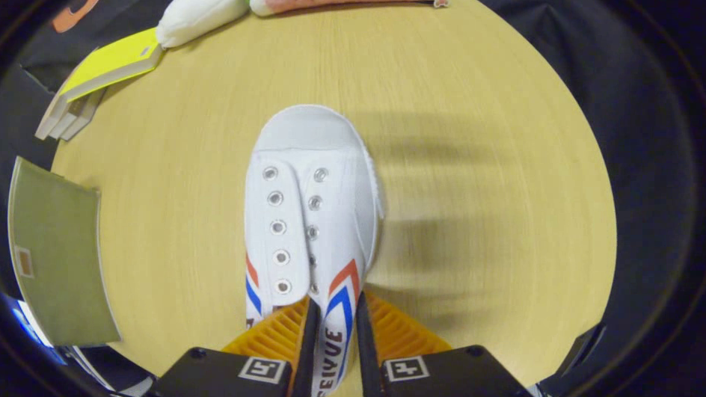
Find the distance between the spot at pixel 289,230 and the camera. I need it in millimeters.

134 millimeters

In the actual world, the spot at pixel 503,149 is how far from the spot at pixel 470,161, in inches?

1.4 inches

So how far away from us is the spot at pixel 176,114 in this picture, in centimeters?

20.4 centimeters

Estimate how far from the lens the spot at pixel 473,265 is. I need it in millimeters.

144 millimeters

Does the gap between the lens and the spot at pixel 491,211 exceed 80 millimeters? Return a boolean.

True

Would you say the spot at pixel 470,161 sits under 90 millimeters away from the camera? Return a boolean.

False

